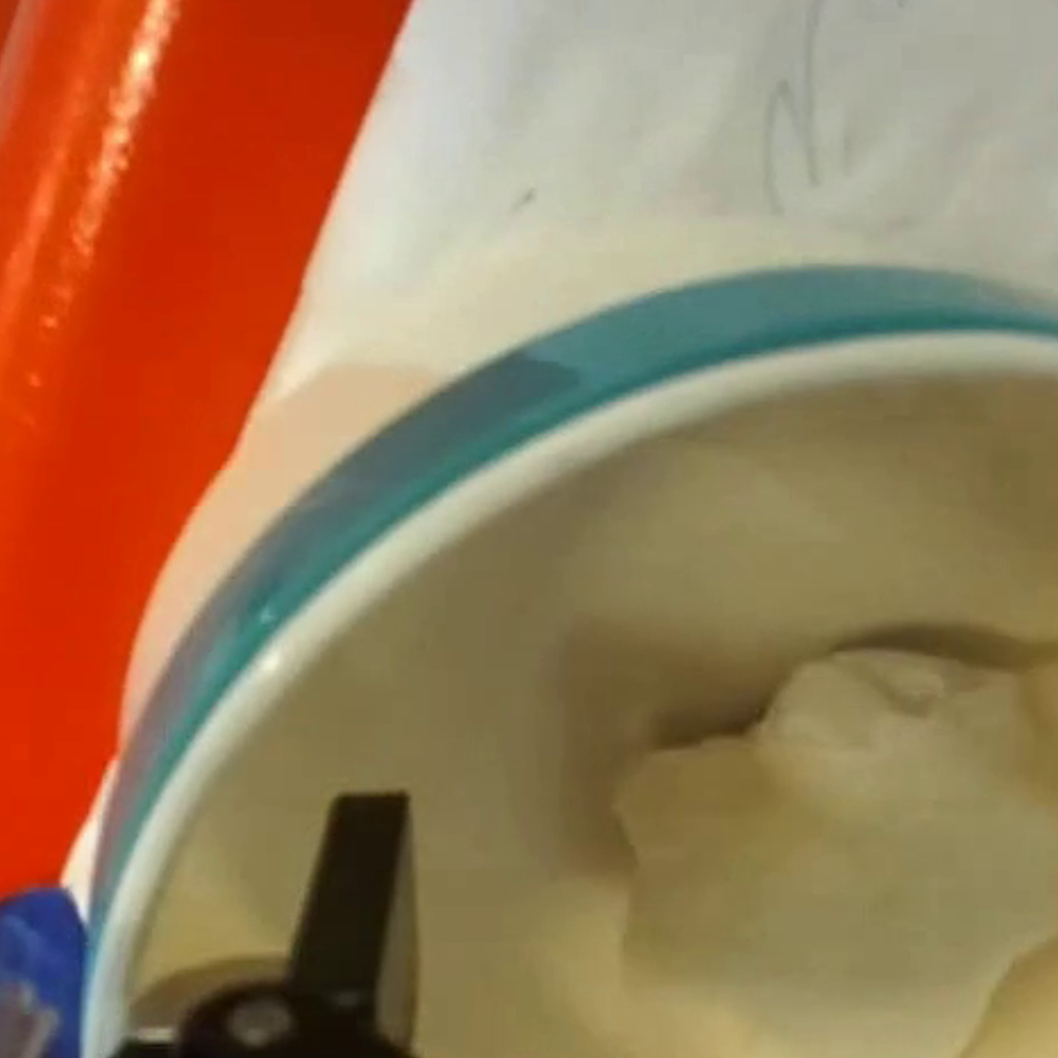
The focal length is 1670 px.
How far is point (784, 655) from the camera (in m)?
0.183
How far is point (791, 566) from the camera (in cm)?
17.5
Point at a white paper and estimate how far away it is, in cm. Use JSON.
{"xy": [620, 105], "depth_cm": 16.2}
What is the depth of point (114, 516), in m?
0.178
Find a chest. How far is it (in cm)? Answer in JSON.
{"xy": [28, 468], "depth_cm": 17.6}
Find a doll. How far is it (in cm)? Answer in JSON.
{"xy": [884, 877], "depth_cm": 18.6}
